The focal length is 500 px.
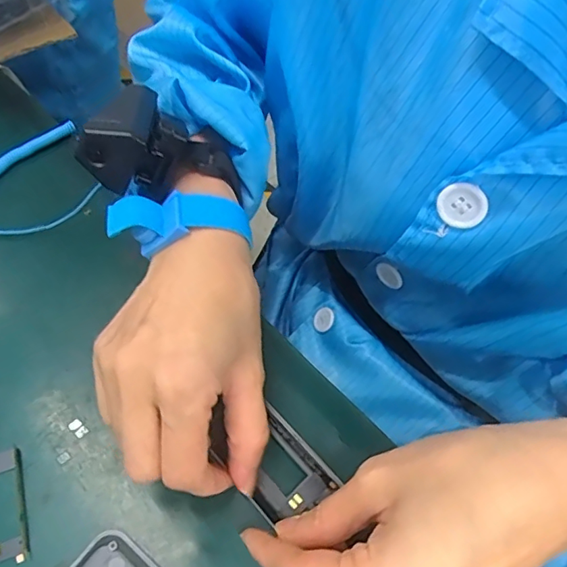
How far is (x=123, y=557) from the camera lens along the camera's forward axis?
227 mm

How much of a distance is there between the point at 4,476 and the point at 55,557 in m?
0.051

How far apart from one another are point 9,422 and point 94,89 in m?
0.898

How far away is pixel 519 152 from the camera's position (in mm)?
191

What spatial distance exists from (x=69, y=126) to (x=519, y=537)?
0.388 meters

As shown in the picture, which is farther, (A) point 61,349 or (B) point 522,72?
(A) point 61,349

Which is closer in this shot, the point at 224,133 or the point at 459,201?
the point at 459,201

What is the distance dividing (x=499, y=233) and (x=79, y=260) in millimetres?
253

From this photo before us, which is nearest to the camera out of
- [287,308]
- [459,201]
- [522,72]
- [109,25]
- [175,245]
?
[522,72]

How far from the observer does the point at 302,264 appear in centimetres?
45.4

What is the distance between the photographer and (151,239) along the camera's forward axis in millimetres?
249

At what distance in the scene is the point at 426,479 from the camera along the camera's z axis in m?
0.186

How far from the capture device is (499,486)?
0.180 meters

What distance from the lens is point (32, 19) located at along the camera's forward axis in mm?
461

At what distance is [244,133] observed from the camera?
0.264m

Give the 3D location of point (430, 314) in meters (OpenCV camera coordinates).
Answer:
(0.088, 0.019, 0.315)

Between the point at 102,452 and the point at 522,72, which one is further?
the point at 102,452

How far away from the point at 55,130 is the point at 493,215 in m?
0.323

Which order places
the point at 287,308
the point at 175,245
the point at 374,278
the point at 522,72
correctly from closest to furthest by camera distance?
the point at 522,72 < the point at 175,245 < the point at 374,278 < the point at 287,308

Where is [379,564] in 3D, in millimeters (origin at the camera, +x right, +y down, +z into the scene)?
(31, 94, 170)

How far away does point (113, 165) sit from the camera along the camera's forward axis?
0.778ft

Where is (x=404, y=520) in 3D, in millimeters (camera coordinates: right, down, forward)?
(42, 83, 179)

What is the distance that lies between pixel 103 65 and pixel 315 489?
38.71 inches
